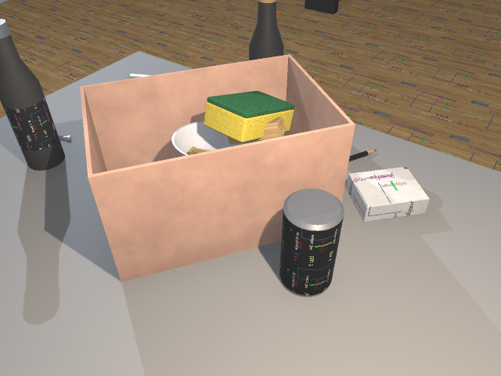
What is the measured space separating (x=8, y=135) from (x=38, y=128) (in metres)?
0.166

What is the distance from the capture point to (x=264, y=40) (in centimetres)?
73.0

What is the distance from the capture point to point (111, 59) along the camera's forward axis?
2717mm

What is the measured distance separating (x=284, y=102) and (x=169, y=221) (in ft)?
0.771

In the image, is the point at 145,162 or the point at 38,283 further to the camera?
the point at 145,162

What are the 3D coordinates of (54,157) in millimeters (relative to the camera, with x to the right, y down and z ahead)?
(-320, -49, 725)

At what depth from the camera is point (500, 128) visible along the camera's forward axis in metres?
2.130

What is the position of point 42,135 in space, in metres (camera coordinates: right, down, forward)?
(-0.323, -0.082, 0.692)

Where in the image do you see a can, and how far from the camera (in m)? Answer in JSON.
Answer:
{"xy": [310, 240], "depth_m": 0.472}

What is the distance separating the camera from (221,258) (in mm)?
586

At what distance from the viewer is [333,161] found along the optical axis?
543mm

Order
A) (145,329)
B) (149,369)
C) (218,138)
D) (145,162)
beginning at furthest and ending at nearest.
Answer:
(145,162)
(218,138)
(145,329)
(149,369)

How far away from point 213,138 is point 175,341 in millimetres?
280

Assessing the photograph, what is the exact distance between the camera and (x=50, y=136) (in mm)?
704

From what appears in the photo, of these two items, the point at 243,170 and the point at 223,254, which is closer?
the point at 243,170

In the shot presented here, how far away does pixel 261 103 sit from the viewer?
0.594 m

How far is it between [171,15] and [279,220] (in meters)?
3.064

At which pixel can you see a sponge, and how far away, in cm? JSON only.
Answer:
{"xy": [246, 114], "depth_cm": 53.9}

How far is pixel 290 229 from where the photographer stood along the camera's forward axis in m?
0.477
